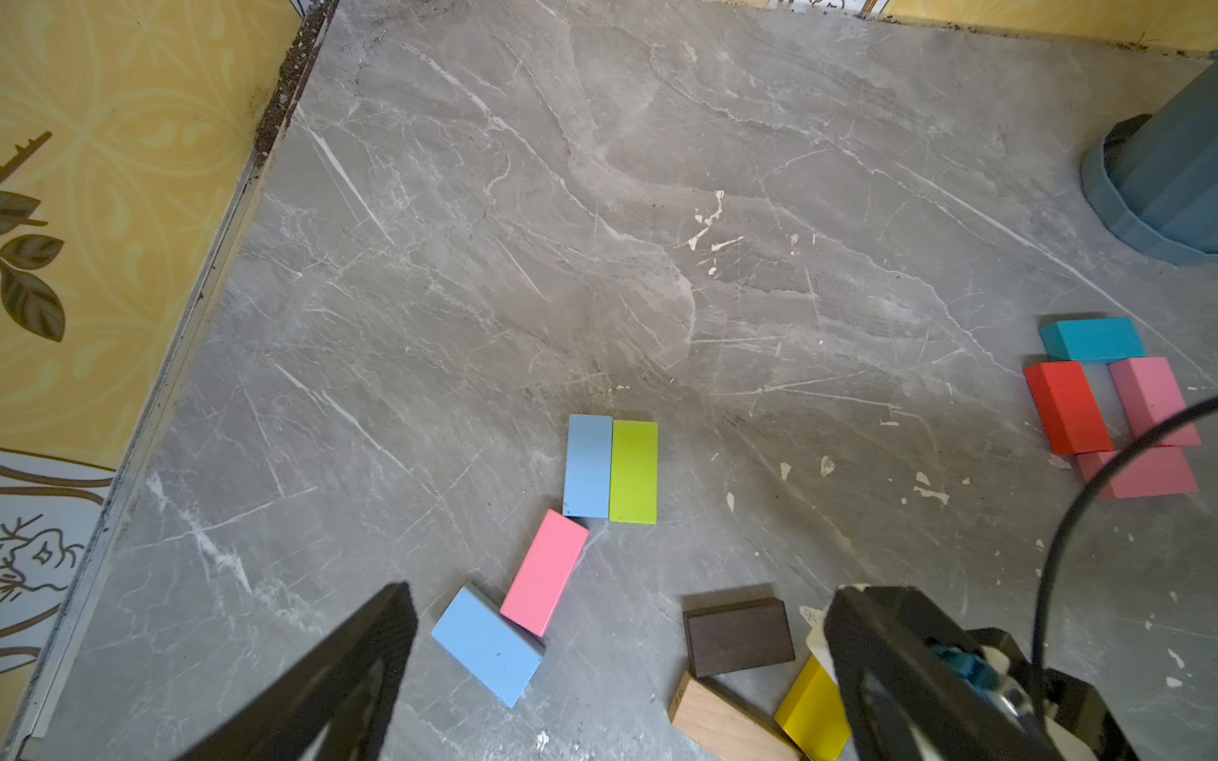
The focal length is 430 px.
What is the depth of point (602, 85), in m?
0.39
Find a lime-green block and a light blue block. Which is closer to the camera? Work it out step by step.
Lime-green block: at (636, 437), depth ~ 27.9 cm
Light blue block: at (484, 640), depth ~ 24.2 cm
Compare the depths: 24.2 < 27.9
Closer: light blue block
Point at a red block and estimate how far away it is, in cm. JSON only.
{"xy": [1076, 429], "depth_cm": 29.4}
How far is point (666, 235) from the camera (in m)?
0.34
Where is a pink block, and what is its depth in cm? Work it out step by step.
Position in the image: (547, 566)
Edges: (523, 563), (567, 583)
Apparent size = sqrt((567 - 523)**2 + (583 - 563)**2) = 48 px
Physical size ~ 2.8 cm
Distance from the camera = focal length * physical size / apparent size = 430 * 2.8 / 48 = 25.1 cm
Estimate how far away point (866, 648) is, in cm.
7.7
